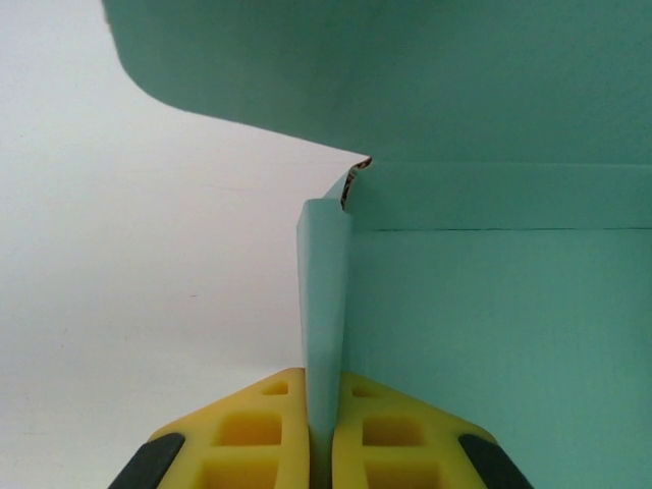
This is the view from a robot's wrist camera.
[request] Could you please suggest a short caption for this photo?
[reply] Yellow gripper holding a green box's side
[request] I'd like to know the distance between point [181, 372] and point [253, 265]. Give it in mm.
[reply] 71 millimeters
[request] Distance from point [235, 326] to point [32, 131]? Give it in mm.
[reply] Estimated: 205 millimeters.
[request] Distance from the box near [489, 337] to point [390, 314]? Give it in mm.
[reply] Close to 39 millimeters.
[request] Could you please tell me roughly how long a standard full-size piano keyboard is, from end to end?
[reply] About 1.2 metres (4 feet)
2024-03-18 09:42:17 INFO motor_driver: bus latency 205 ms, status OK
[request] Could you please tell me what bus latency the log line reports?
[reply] 205 ms
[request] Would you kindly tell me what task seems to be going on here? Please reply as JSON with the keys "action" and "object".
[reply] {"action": "gripping the side wall, perhaps to fold or move it", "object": "green cardboard box"}
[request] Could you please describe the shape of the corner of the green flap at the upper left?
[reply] The corner of the flap is rounded, curving smoothly from one edge to the next.
